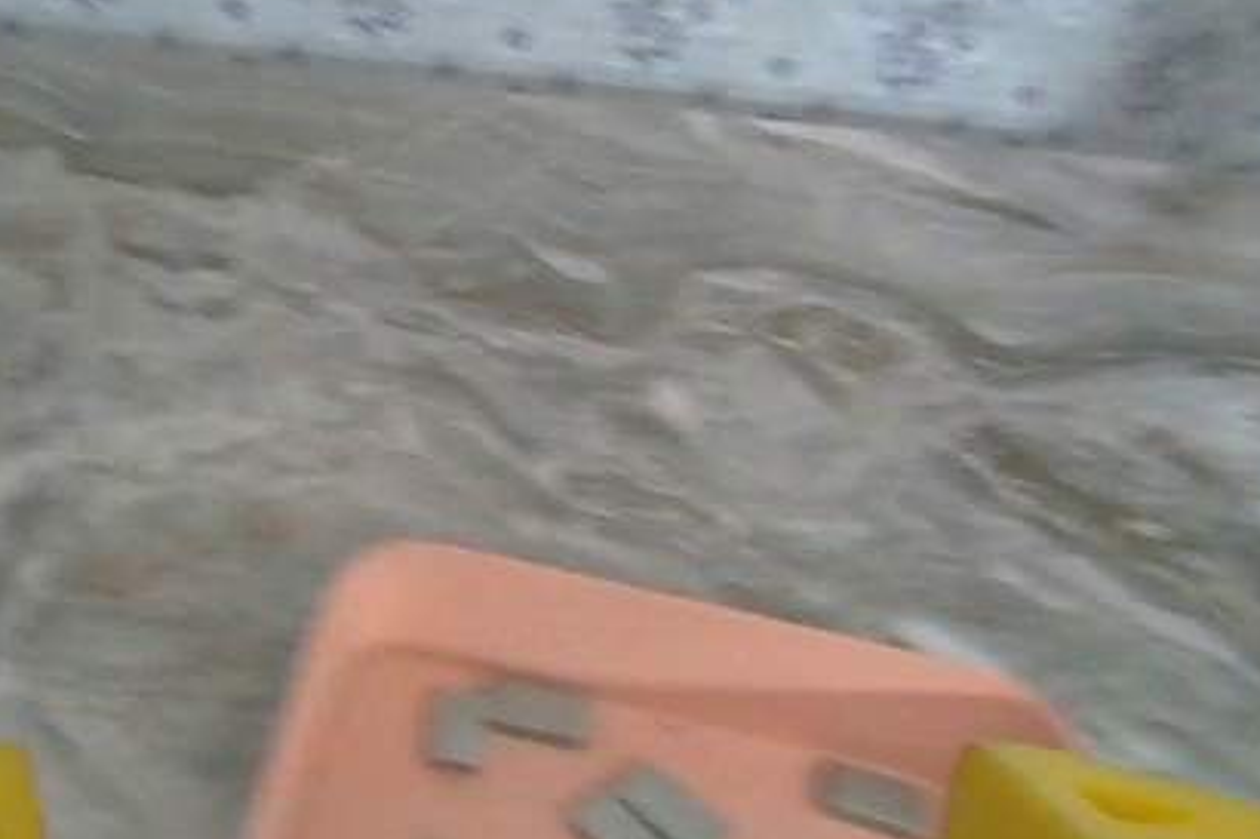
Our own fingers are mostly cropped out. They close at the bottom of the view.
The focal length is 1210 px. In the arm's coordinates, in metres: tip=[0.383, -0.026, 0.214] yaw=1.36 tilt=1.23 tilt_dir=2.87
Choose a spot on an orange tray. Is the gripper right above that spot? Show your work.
Orange tray: at (351, 757)
Spot straight below the gripper: below the image
Offset right in the image ≈ -0.004 m
Offset up in the image ≈ 0.099 m
Image right, in the arm's axes = (cos(yaw), sin(yaw)) = (cos(1.36), sin(1.36)) = (0.209, 0.978)
Image up, in the arm's axes = (-sin(yaw), cos(yaw)) = (-0.978, 0.209)
Move = offset right · image right + offset up · image up = -0.004 · (0.209, 0.978) + 0.099 · (-0.978, 0.209) = (-0.098, 0.017) m
Goal = tip + move = (0.383, -0.026) + (-0.098, 0.017) = (0.285, -0.009) m
Length of the move = √((-0.098)² + 0.017²) = 0.099 m
Lined up (within 0.02 m)? 0.099 ≥ 0.02, so no
